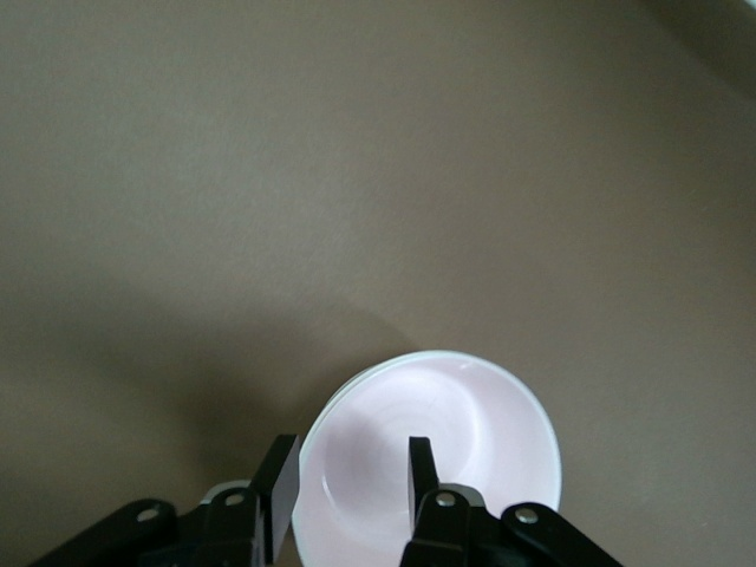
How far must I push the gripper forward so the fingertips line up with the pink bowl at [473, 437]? 3.6 cm
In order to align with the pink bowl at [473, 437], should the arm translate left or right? right
